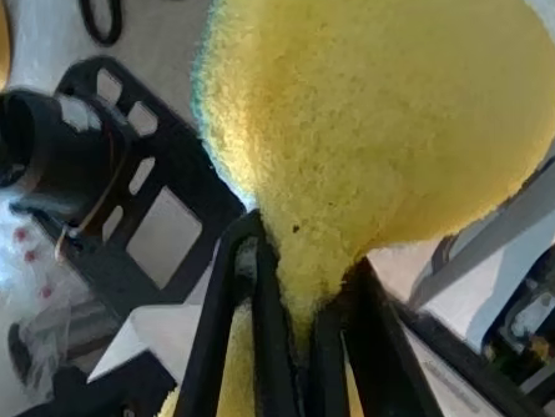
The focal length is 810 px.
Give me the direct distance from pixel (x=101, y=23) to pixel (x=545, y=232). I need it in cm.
around 131.8 cm

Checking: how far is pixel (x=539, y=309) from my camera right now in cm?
around 109.8 cm

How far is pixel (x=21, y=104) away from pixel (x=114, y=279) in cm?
around 15.1 cm

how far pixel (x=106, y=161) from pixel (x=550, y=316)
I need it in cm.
around 71.1 cm

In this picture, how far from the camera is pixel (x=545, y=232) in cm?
around 107.6 cm

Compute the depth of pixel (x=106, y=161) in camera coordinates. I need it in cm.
around 60.6 cm

